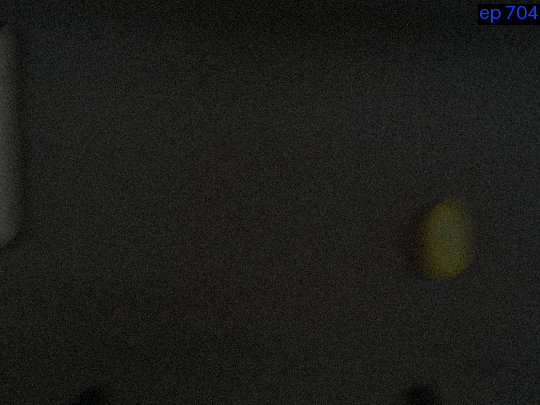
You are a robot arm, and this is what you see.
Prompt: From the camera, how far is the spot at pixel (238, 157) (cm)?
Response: 57.6cm

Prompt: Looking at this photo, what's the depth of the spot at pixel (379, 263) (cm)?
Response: 58.1cm

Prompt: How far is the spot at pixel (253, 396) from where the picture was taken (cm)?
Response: 59.8cm

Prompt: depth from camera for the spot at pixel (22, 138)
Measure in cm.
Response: 58.1cm

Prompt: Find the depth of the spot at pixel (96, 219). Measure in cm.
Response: 58.5cm

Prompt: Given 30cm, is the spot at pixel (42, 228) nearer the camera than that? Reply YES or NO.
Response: NO

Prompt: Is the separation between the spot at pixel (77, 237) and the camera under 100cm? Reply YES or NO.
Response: YES

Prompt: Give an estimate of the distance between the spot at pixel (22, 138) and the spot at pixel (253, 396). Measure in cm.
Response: 40.8cm

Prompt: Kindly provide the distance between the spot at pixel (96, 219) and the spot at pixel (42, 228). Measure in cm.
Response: 6.6cm

